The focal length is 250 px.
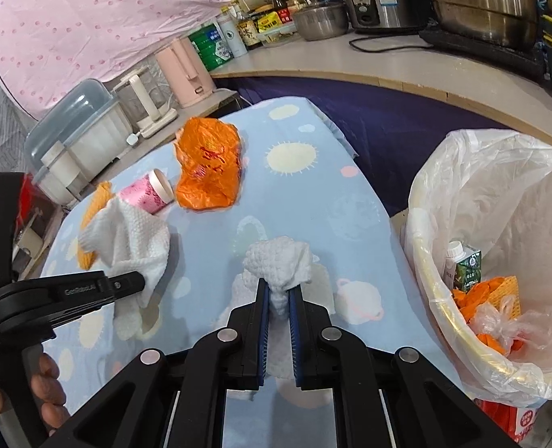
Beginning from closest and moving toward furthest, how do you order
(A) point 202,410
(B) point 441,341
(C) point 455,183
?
(A) point 202,410
(B) point 441,341
(C) point 455,183

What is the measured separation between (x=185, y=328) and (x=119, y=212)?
124mm

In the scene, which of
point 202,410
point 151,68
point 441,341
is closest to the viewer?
point 202,410

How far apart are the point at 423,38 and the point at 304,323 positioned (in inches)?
22.24

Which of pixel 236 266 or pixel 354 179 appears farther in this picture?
pixel 354 179

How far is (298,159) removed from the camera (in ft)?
0.965

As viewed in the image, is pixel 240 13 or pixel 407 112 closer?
pixel 407 112

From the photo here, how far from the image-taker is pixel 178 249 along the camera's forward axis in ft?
0.863

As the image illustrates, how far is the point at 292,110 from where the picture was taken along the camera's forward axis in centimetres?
38.6

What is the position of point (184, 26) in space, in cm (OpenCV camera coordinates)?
(-37.9, -81.2, 73.9)

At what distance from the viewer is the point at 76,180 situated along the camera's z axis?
559 mm

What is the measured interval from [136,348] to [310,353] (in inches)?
8.28

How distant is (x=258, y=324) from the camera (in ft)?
0.278

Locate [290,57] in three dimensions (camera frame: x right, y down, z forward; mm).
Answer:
(36, -442, 554)

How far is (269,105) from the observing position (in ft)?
1.406

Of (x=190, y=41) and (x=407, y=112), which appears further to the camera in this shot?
(x=190, y=41)

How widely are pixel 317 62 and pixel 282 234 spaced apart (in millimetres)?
420

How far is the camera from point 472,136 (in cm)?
18.1

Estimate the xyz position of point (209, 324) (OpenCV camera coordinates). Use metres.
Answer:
(-0.056, 0.085, 0.193)

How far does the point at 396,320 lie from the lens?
0.499 ft

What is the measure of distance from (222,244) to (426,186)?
0.197 m

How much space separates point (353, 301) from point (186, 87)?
2.693 feet

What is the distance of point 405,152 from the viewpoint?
1.543 ft
